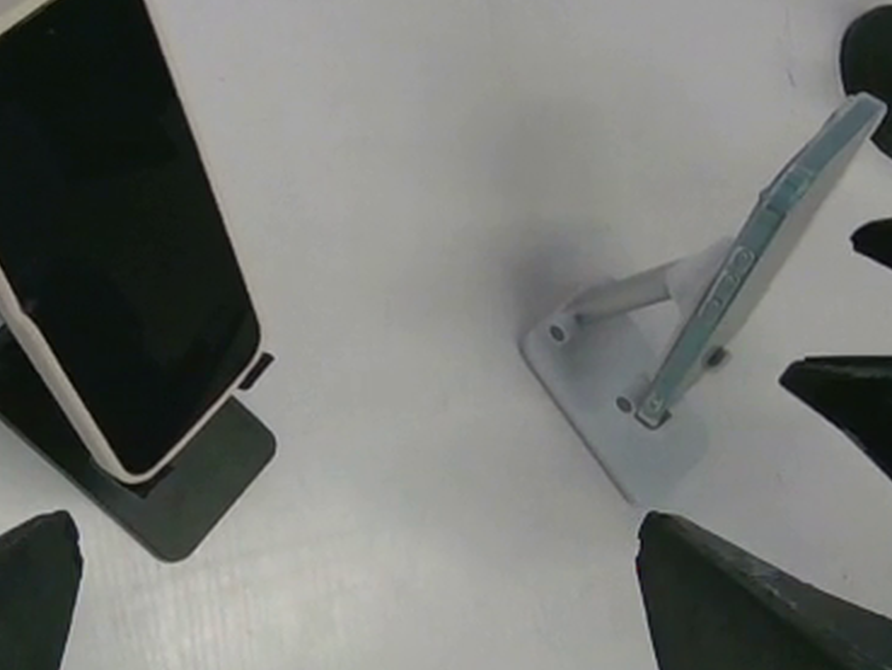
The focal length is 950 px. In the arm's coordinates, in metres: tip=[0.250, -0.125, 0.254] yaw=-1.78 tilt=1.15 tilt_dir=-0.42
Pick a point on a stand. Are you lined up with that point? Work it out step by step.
Stand: at (170, 513)
Spot straight below the gripper: (101, 593)
Gap right in the picture ~ 0.024 m
Gap up in the picture ~ 0.031 m
Picture right, in the arm's axes = (cos(yaw), sin(yaw)) = (cos(-1.78), sin(-1.78)) = (-0.208, -0.978)
Picture up, in the arm's axes = (-sin(yaw), cos(yaw)) = (0.978, -0.208)
Move = gap right * picture right + gap up * picture up = 0.024 * (-0.208, -0.978) + 0.031 * (0.978, -0.208) = (0.025, -0.030) m
Goal = tip + move = (0.250, -0.125) + (0.025, -0.030) = (0.275, -0.155) m
Length of the move = sqrt(0.025**2 + (-0.030)**2) = 0.039 m
Lined up (within 0.02 m)? 0.039 >= 0.02, so no
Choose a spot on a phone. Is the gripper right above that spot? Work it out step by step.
Phone: at (39, 126)
Spot straight below the gripper: (101, 593)
Gap right in the picture ~ -0.046 m
Gap up in the picture ~ 0.103 m
Picture right, in the arm's axes = (cos(yaw), sin(yaw)) = (cos(-1.78), sin(-1.78)) = (-0.208, -0.978)
Picture up, in the arm's axes = (-sin(yaw), cos(yaw)) = (0.978, -0.208)
Move = gap right * picture right + gap up * picture up = -0.046 * (-0.208, -0.978) + 0.103 * (0.978, -0.208) = (0.110, 0.024) m
Goal = tip + move = (0.250, -0.125) + (0.110, 0.024) = (0.360, -0.101) m
Length of the move = sqrt(0.110**2 + 0.024**2) = 0.113 m
Lined up (within 0.02 m)? 0.113 >= 0.02, so no
